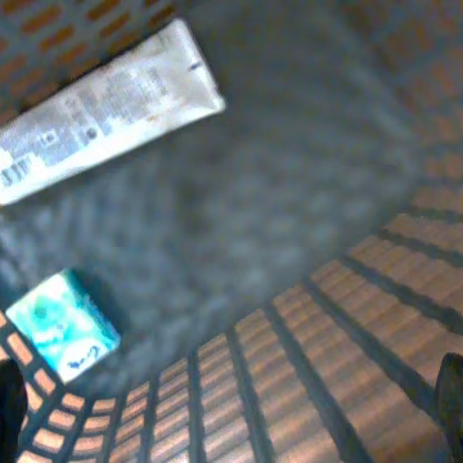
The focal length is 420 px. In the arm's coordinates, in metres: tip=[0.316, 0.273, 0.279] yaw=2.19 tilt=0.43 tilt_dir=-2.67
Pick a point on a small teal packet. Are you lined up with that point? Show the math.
Small teal packet: at (57, 317)
Where the gripper would land: (212, 261)
Offset right in the picture ≈ -0.118 m
Offset up in the picture ≈ -0.040 m
Picture right, in the arm's axes = (cos(yaw), sin(yaw)) = (cos(2.19), sin(2.19)) = (-0.580, 0.814)
Picture up, in the arm's axes = (-sin(yaw), cos(yaw)) = (-0.814, -0.580)
Move = offset right · picture right + offset up · picture up = -0.118 · (-0.580, 0.814) + (-0.040) · (-0.814, -0.580) = (0.101, -0.073) m
New position = tip + move = (0.316, 0.273) + (0.101, -0.073) = (0.417, 0.200) m
Distance to move = √(0.101² + (-0.073)²) = 0.125 m
Lined up (within 0.02 m)? 0.125 ≥ 0.02, so no
